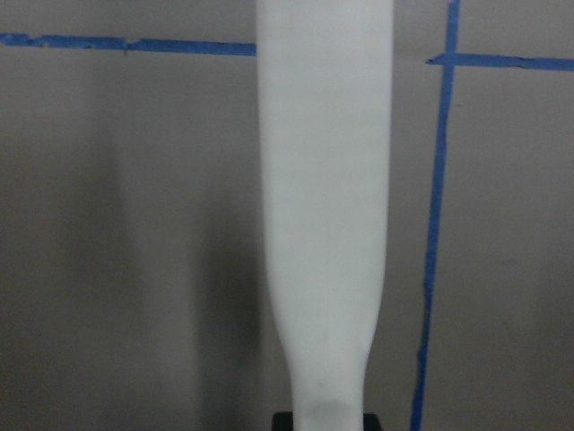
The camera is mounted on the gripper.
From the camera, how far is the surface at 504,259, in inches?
around 14.8in

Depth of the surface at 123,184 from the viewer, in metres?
around 0.346m

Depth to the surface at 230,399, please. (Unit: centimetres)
around 37.6cm

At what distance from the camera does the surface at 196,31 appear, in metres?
around 0.331m

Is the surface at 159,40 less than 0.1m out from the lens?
no

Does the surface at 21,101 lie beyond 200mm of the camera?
yes

